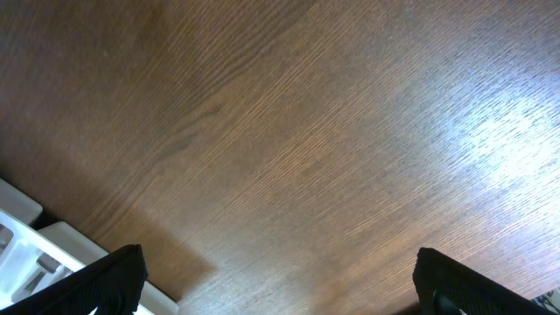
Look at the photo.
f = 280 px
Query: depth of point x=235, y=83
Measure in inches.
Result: Roughly 9.9 in.
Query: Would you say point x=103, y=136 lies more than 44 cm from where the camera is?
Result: No.
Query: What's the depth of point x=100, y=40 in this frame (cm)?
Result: Roughly 25.1 cm.
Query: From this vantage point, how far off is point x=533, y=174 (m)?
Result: Roughly 0.254 m.
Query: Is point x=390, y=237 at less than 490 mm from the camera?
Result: Yes.
